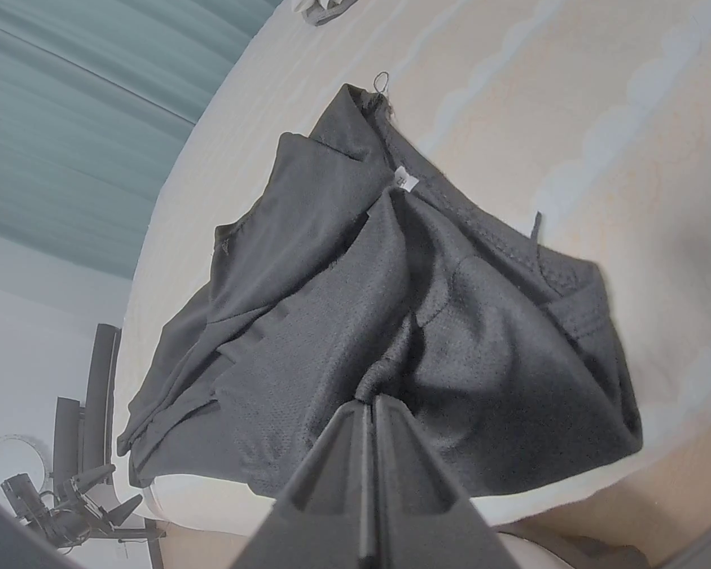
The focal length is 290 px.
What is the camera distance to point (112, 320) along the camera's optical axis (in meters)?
2.00

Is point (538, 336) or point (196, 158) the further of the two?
point (196, 158)

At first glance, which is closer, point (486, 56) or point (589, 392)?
point (589, 392)

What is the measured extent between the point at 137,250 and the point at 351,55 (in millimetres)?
2545

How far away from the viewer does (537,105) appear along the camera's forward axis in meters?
0.10

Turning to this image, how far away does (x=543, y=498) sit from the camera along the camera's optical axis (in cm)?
7.2

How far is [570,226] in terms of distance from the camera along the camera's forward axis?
3.21 inches

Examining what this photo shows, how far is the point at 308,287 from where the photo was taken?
168 mm

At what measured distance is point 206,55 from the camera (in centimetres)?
114.4

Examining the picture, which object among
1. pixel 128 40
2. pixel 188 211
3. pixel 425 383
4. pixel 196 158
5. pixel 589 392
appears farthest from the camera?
pixel 128 40

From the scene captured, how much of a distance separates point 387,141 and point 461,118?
0.152ft

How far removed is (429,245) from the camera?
0.11m

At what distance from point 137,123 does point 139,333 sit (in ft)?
4.74

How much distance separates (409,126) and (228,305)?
18.0cm

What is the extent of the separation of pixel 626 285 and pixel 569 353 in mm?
28

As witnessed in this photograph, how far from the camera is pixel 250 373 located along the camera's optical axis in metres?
0.16

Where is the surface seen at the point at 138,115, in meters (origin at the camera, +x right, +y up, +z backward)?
(-1.258, 0.924, -1.270)

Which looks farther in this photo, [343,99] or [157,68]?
[157,68]

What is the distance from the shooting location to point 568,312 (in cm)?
7.3

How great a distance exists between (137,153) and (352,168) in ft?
6.60

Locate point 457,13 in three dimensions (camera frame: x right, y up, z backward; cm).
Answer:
(6.8, 17.9, -14.0)

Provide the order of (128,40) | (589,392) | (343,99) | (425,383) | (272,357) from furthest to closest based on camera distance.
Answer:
1. (128,40)
2. (343,99)
3. (272,357)
4. (425,383)
5. (589,392)

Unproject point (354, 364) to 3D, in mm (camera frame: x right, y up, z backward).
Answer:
(0, -30, -111)
